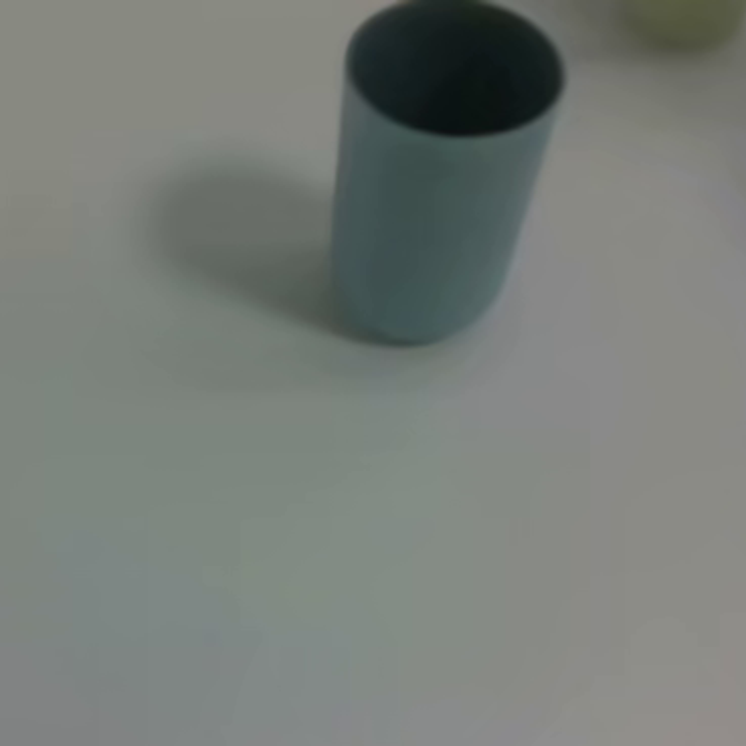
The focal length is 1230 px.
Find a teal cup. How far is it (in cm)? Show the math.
Position in the image: (447, 172)
Edge pixels: (339, 162), (534, 181)
Apparent size = √((534 − 339)² + (181 − 162)²) = 196 px
Actual size ≈ 6.0 cm
Distance = focal length × actual size ÷ apparent size = 1230 × 6.0 ÷ 196 = 37.7 cm
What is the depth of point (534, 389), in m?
0.413
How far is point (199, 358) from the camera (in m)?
0.422
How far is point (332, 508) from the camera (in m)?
0.381
